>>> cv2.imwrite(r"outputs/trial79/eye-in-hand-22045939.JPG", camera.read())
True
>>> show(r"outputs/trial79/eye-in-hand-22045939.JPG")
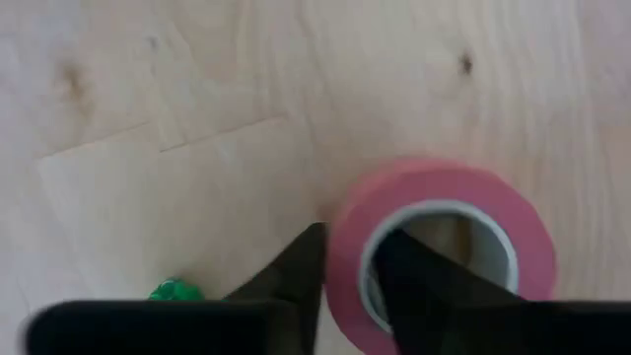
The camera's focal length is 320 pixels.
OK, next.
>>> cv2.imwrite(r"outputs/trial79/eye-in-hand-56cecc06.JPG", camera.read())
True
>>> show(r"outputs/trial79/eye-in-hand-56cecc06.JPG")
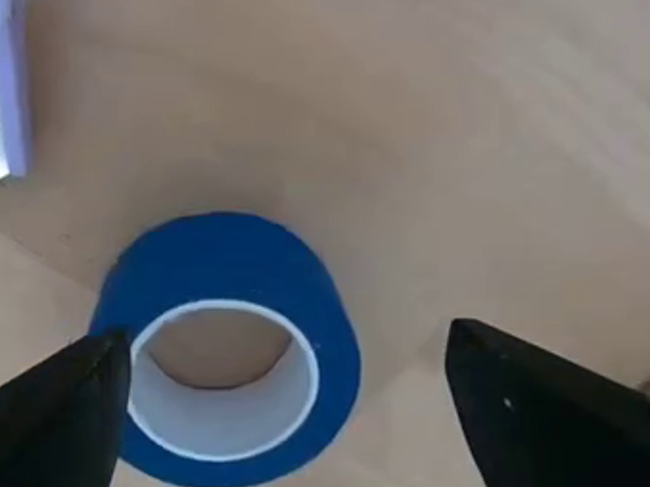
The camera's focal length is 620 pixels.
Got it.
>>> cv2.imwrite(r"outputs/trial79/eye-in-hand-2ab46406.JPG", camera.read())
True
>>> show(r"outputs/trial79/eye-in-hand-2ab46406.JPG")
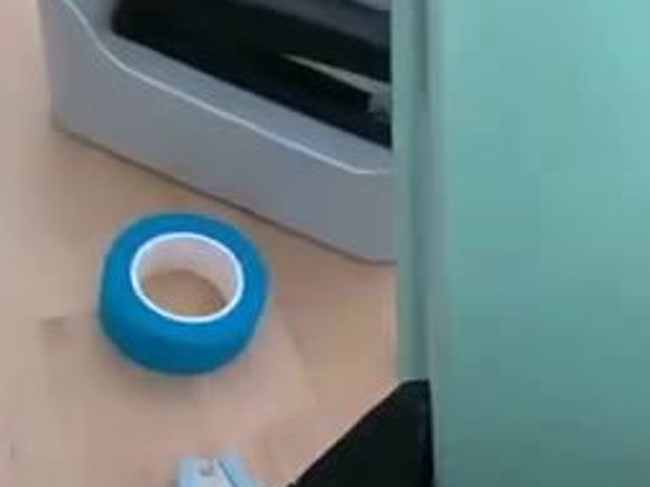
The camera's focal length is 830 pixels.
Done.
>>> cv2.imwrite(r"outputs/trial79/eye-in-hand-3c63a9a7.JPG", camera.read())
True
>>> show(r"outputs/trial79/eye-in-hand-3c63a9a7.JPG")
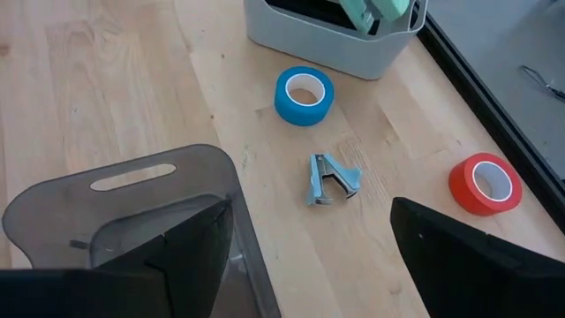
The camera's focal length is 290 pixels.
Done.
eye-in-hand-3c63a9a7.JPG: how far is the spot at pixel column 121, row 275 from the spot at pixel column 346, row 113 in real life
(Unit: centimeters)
about 30.6 centimeters

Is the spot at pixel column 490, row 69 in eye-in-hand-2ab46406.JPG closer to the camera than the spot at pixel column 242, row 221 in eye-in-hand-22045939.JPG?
yes

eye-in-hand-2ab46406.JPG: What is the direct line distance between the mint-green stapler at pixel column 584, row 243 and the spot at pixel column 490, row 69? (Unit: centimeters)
about 1.8 centimeters

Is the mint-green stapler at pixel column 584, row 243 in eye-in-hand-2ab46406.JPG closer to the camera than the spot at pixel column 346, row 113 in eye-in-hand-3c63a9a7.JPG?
yes

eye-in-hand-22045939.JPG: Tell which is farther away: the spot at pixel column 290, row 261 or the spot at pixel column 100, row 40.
the spot at pixel column 100, row 40

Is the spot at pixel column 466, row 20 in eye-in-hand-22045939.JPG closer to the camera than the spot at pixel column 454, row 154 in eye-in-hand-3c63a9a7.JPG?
yes

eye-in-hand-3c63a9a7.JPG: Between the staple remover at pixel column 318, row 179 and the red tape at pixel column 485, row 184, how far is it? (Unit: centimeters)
about 17.6 centimeters

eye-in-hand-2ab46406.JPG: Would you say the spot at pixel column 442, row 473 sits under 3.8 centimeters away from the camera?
no

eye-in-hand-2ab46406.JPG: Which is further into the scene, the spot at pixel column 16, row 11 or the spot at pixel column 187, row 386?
the spot at pixel column 16, row 11

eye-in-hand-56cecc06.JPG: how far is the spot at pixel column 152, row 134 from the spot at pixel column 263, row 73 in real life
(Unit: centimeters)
about 2.8 centimeters

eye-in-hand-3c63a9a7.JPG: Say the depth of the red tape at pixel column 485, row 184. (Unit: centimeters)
about 28.9 centimeters

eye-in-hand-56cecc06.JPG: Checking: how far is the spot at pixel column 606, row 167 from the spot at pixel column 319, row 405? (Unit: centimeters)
about 8.8 centimeters

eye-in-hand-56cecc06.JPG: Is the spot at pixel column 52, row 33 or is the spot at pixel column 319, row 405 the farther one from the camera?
the spot at pixel column 319, row 405

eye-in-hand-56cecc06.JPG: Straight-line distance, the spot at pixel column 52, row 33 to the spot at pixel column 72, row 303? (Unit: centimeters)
about 6.4 centimeters

